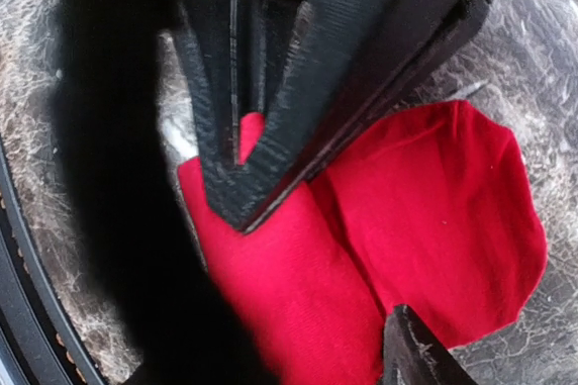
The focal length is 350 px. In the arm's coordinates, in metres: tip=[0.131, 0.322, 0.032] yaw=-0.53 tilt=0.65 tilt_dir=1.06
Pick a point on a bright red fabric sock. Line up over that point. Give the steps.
Bright red fabric sock: at (420, 219)
Spot straight below the gripper: (299, 309)
Offset right in the picture: about 0.035 m
Offset up in the picture: about 0.021 m
Picture right, in the arm's axes = (cos(yaw), sin(yaw)) = (cos(-0.53), sin(-0.53)) = (0.863, -0.506)
Picture up, in the arm's axes = (-sin(yaw), cos(yaw)) = (0.506, 0.863)
Move = offset right * picture right + offset up * picture up = 0.035 * (0.863, -0.506) + 0.021 * (0.506, 0.863) = (0.041, 0.000) m
Goal = tip + move = (0.131, 0.322) + (0.041, 0.000) = (0.172, 0.322) m
Length of the move = sqrt(0.041^2 + 0.000^2) = 0.041 m
Lined up before the move (within 0.02 m)? 0.041 >= 0.02, so no
